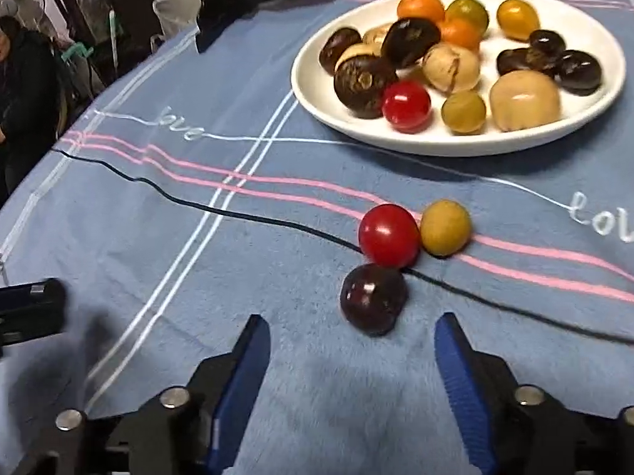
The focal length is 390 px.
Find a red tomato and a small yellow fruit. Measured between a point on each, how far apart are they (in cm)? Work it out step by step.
Red tomato: at (388, 230), depth ≈ 18.1 cm
Small yellow fruit: at (447, 227), depth ≈ 18.0 cm
Gap across the image ≈ 2.8 cm
Depth gap = 18.1 - 18.0 = 0.1 cm
Straight-line distance = sqrt(gap across the image^2 + depth gap^2) = sqrt(2.8^2 + 0.1^2) = 2.8 cm
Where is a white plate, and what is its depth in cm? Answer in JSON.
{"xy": [582, 32], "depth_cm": 24.6}
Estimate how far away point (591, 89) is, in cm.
21.6
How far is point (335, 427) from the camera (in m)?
0.149
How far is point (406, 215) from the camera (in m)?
0.184
